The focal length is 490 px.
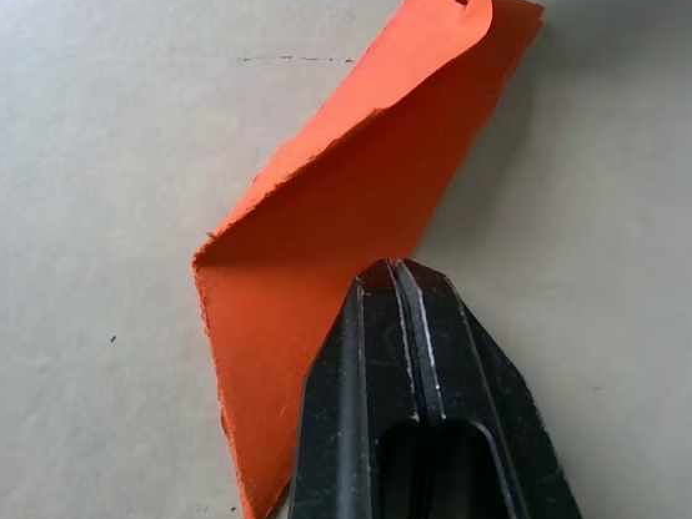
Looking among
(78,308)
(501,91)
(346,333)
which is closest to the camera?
(346,333)

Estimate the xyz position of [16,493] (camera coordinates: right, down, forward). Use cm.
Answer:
(-5.7, 4.1, 8.7)

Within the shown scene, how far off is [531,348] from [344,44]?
92mm

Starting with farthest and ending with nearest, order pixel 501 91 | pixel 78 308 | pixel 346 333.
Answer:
1. pixel 501 91
2. pixel 78 308
3. pixel 346 333

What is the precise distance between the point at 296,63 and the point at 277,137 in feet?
0.082

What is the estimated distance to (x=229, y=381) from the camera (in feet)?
0.300

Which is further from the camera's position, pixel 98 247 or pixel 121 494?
pixel 98 247

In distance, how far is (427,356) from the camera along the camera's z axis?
2.57 inches

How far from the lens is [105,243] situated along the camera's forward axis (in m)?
0.107

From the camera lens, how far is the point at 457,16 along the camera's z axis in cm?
11.7

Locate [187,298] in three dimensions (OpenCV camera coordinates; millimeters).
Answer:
(-32, 8, 102)

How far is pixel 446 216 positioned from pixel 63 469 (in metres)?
0.089

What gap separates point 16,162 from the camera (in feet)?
0.377

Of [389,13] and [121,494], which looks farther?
[389,13]

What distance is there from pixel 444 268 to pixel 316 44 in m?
0.073

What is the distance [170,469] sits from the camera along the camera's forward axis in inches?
3.42

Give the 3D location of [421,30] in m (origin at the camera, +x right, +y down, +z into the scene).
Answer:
(0.019, -0.058, 0.122)

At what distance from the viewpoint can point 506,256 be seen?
10.4 centimetres

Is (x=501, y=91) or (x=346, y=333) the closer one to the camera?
(x=346, y=333)

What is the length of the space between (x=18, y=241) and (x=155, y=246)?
0.098ft

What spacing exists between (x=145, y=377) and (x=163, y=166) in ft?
0.161

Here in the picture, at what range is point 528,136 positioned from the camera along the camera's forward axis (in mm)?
118

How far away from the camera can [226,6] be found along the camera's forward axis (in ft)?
0.451
